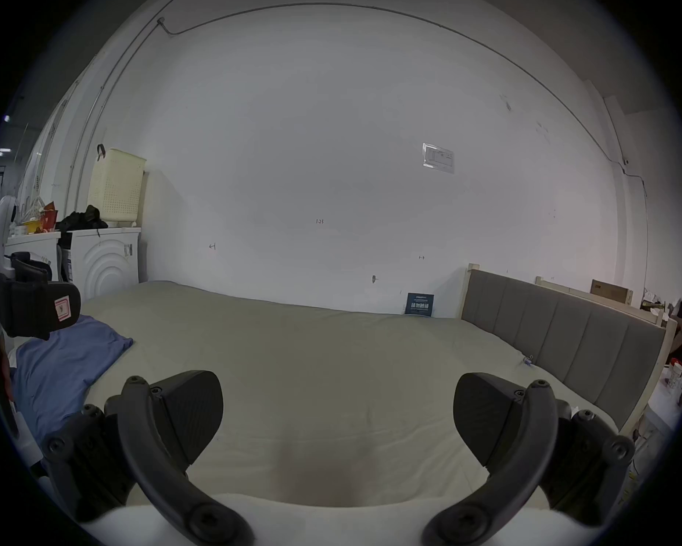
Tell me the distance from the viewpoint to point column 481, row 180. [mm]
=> 1096 mm
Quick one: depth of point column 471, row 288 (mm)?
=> 1069 mm
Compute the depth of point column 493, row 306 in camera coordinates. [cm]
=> 85.3 cm
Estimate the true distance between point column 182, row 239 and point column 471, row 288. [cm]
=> 180.1 cm
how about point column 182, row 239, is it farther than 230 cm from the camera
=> No
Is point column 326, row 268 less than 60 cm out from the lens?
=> No
